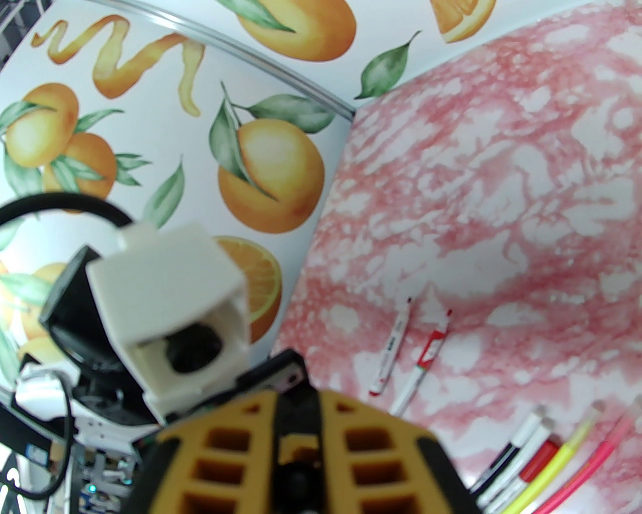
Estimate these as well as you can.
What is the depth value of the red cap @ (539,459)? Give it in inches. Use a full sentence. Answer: Looking through the camera, the red cap @ (539,459) is about 6.3 inches away.
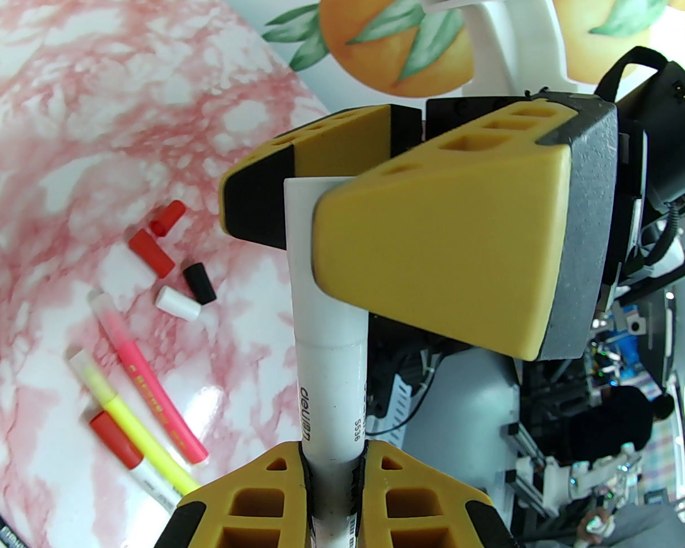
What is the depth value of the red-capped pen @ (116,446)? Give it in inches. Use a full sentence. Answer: Looking through the camera, the red-capped pen @ (116,446) is about 6.9 inches away.
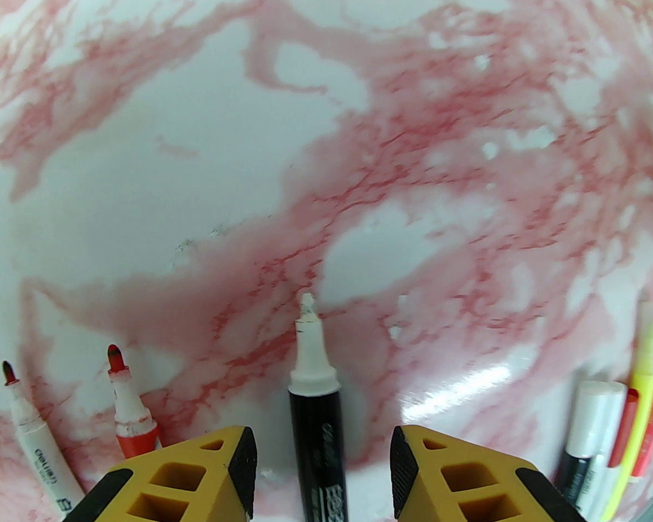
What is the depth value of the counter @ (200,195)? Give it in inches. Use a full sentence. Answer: Looking through the camera, the counter @ (200,195) is about 4.1 inches away.
